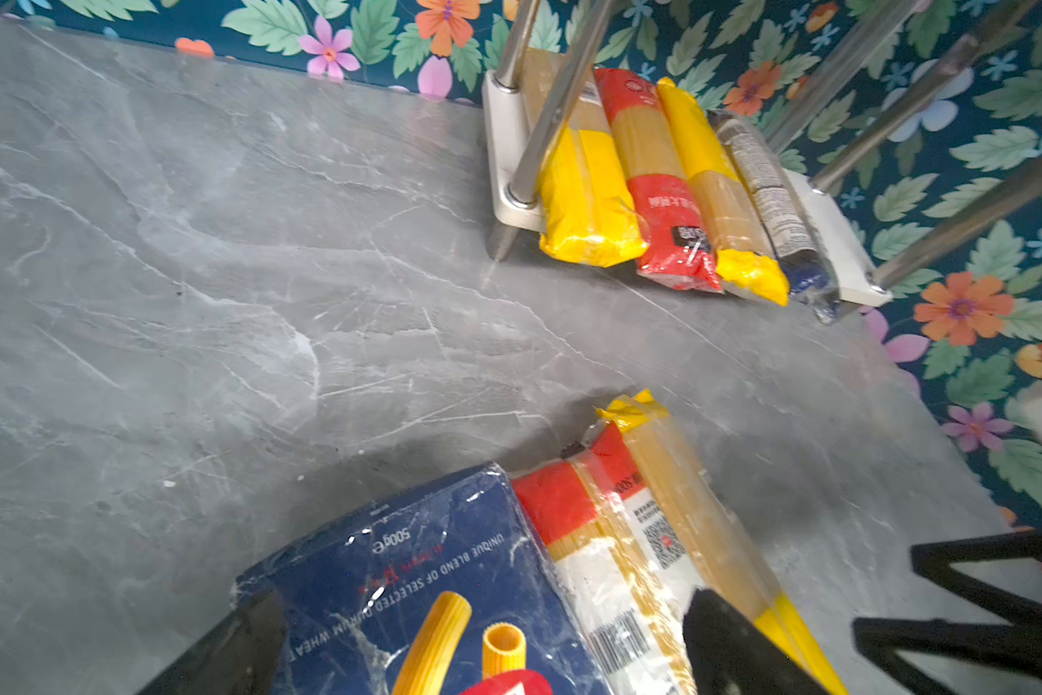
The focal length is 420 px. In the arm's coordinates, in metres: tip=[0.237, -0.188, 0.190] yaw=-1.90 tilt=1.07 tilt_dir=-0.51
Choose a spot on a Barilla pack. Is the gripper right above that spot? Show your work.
Barilla pack: at (434, 648)
Where the gripper would land: (410, 637)
Gap right in the picture ≈ 0.012 m
Gap up in the picture ≈ -0.004 m
Picture right, in the arm's axes = (cos(yaw), sin(yaw)) = (cos(-1.90), sin(-1.90)) = (-0.323, -0.946)
Picture up, in the arm's axes = (-sin(yaw), cos(yaw)) = (0.946, -0.323)
Move = gap right × picture right + gap up × picture up = 0.012 × (-0.323, -0.946) + (-0.004) × (0.946, -0.323) = (-0.008, -0.010) m
Target = tip + move = (0.237, -0.188) + (-0.008, -0.010) = (0.229, -0.198) m
Length of the move = √((-0.008)² + (-0.010)²) = 0.013 m
Lined up (within 0.02 m)? 0.013 < 0.02, so yes
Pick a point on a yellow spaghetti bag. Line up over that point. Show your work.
Yellow spaghetti bag: at (749, 270)
Where the gripper would land: (410, 637)
Gap right in the picture ≈ 0.266 m
Gap up in the picture ≈ 0.263 m
Picture right, in the arm's axes = (cos(yaw), sin(yaw)) = (cos(-1.90), sin(-1.90)) = (-0.323, -0.946)
Picture up, in the arm's axes = (-sin(yaw), cos(yaw)) = (0.946, -0.323)
Move = gap right × picture right + gap up × picture up = 0.266 × (-0.323, -0.946) + 0.263 × (0.946, -0.323) = (0.163, -0.337) m
Target = tip + move = (0.237, -0.188) + (0.163, -0.337) = (0.400, -0.525) m
Length of the move = √(0.163² + (-0.337)²) = 0.374 m
Already lined up (within 0.02 m)? 0.374 ≥ 0.02, so no
